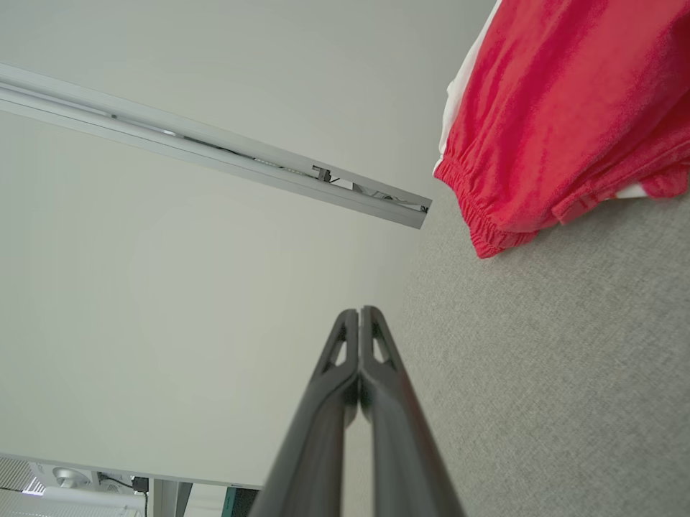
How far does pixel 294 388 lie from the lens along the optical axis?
0.904 meters

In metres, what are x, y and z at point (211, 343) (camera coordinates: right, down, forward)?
(-0.320, 0.204, 0.842)

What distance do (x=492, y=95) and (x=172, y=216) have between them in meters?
0.670

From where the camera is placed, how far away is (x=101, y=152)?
0.638 metres

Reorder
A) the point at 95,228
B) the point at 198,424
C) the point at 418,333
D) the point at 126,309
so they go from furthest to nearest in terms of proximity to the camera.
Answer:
1. the point at 198,424
2. the point at 126,309
3. the point at 95,228
4. the point at 418,333

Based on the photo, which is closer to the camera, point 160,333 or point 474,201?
point 474,201

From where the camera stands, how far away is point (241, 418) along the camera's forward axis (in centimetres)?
93.8

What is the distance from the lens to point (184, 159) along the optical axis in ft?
2.252

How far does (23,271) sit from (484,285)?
0.859 m

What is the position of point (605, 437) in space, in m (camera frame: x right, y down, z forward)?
(0.116, 0.079, 0.145)

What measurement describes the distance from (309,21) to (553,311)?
62.8 centimetres

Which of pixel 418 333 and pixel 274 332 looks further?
pixel 274 332

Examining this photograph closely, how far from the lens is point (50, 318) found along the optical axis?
742mm

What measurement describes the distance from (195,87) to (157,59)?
0.235ft

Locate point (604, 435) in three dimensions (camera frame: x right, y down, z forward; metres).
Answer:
(0.116, 0.079, 0.146)

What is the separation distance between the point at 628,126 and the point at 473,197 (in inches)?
3.44

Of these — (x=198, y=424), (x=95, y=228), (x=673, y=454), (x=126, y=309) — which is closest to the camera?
(x=673, y=454)

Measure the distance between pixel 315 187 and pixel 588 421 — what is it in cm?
63.2

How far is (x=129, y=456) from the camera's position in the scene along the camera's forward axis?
0.960 metres

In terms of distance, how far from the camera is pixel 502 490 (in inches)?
7.38

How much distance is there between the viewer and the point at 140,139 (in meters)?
0.637

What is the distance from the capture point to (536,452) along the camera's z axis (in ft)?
0.574

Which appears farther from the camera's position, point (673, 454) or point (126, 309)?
point (126, 309)
